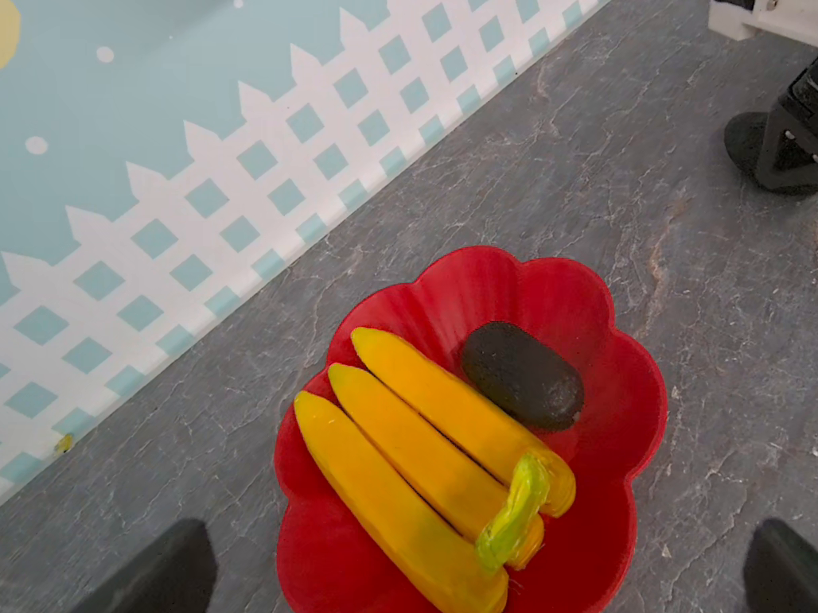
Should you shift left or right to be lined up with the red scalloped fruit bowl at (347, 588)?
left
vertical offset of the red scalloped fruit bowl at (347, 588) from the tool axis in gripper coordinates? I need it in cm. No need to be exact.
down 21cm
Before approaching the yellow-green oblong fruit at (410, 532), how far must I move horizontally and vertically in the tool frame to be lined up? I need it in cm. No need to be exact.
left 3cm and down 18cm
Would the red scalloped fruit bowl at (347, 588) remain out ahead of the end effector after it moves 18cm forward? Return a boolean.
false
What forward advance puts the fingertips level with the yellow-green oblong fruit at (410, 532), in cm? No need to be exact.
14cm
